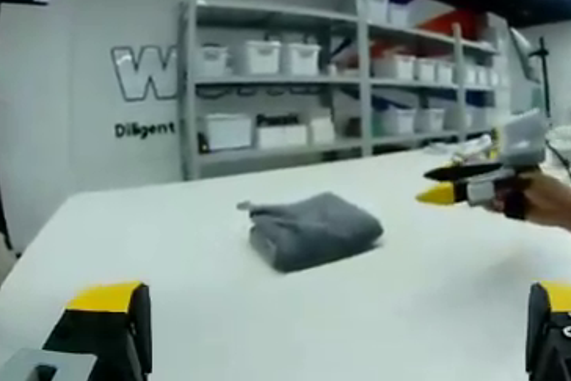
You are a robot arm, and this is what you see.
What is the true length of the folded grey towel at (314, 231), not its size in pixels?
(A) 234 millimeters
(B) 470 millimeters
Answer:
A
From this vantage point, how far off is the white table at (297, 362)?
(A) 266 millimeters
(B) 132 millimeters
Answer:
A
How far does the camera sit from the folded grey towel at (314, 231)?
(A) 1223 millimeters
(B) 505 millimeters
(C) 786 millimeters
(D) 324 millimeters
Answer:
B
